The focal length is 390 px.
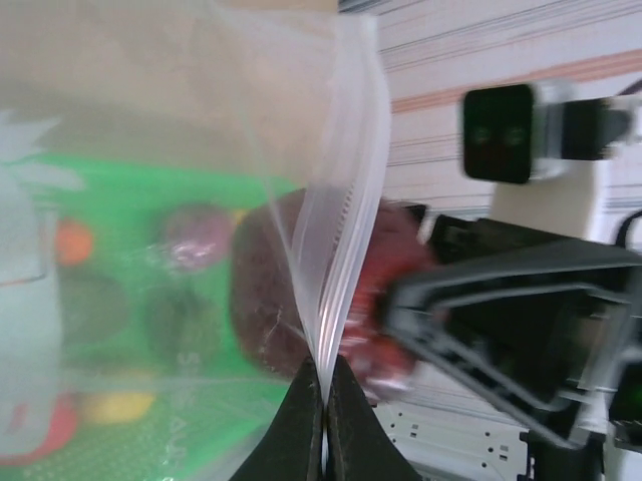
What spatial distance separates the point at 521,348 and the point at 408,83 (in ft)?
2.466

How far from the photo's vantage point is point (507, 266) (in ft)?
0.381

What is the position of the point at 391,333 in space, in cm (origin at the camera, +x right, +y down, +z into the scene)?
(2.2, 2.8, 11.6)

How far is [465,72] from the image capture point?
73.1 cm

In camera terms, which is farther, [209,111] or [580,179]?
[209,111]

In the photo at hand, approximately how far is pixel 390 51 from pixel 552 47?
11.50 inches

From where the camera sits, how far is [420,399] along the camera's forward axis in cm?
85.4

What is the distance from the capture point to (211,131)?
0.490 meters

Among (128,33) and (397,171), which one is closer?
(128,33)

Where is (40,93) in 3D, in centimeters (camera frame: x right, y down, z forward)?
(-23.5, -12.3, 32.9)

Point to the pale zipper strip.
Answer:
(352, 190)

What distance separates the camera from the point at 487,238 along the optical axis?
0.566 feet

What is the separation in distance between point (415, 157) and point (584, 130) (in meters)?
0.669

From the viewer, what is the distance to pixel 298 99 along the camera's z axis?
0.655 meters

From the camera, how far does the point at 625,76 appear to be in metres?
0.615

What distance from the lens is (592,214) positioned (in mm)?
160

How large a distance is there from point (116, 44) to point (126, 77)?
0.103 feet

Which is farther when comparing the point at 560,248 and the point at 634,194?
the point at 634,194
